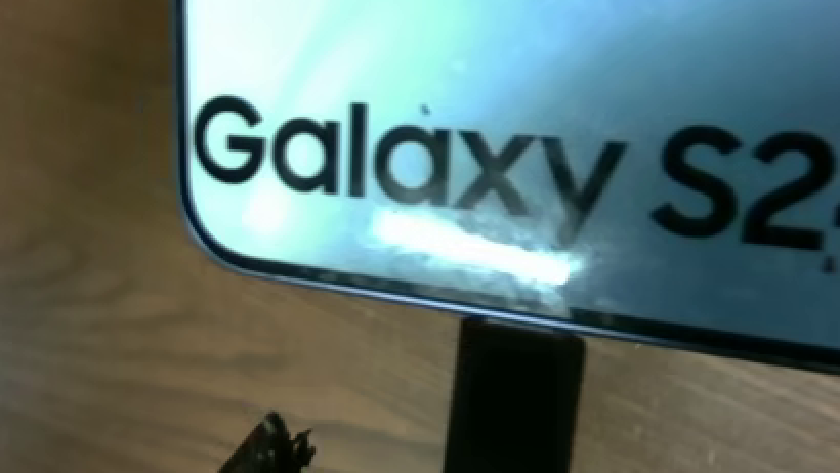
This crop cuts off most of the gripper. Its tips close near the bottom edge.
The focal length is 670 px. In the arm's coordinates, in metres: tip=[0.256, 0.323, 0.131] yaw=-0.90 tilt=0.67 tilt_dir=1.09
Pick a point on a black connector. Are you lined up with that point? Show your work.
Black connector: pixel (519, 435)
Where the gripper would land if lowered straight down: (527, 389)
Gap right in the picture: about 0.020 m
Gap up in the picture: about 0.007 m, after correcting for the viewing angle (in raw pixels, the point is below the landing spot)
Picture right, in the arm's axes = (cos(yaw), sin(yaw)) = (cos(-0.90), sin(-0.90)) = (0.622, -0.783)
Picture up, in the arm's axes = (-sin(yaw), cos(yaw)) = (0.783, 0.622)
Move = gap right * picture right + gap up * picture up = 0.020 * (0.622, -0.783) + 0.007 * (0.783, 0.622) = (0.018, -0.011) m
Goal = tip + move = (0.256, 0.323) + (0.018, -0.011) = (0.274, 0.312) m
Length of the move = sqrt(0.018^2 + (-0.011)^2) = 0.021 m
Lined up (within 0.02 m)? 0.021 >= 0.02, so no
